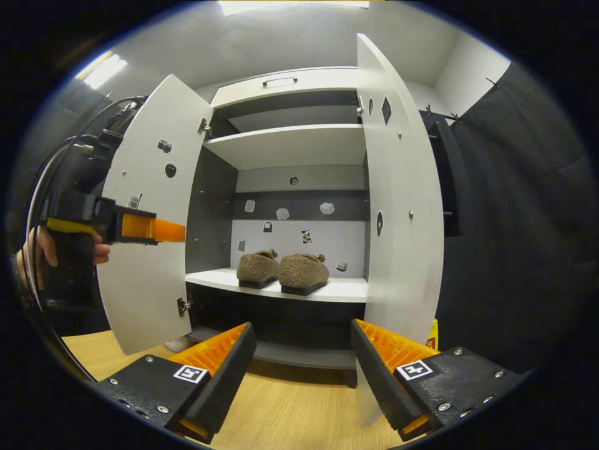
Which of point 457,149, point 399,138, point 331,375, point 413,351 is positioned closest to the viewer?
point 413,351

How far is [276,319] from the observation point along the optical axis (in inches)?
25.11

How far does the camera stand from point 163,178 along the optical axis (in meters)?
0.40

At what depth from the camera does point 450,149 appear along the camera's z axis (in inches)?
29.30

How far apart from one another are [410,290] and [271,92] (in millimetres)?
642

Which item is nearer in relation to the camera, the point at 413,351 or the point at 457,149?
the point at 413,351

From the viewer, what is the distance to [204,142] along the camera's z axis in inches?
21.12

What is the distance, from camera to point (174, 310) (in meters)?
0.43

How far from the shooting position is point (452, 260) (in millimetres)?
649

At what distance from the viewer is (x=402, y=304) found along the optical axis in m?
0.17

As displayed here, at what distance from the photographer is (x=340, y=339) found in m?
0.49

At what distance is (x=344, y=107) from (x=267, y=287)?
671mm

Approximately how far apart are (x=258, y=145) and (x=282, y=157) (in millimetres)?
127

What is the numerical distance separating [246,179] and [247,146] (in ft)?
0.78

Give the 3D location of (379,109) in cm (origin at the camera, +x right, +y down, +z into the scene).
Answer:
(12.9, -21.4, 25.3)

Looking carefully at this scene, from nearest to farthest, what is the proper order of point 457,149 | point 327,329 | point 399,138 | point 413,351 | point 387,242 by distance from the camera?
point 413,351 < point 399,138 < point 387,242 < point 327,329 < point 457,149

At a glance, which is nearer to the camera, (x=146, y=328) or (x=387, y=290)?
(x=387, y=290)

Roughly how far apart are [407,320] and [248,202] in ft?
2.40

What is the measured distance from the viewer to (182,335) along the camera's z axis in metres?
0.43

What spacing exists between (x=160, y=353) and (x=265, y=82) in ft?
3.78

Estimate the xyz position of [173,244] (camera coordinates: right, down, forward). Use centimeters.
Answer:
(-34.2, 5.8, 45.7)

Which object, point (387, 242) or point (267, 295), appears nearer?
point (387, 242)

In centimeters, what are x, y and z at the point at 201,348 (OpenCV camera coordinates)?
(-6.2, 8.8, 9.1)
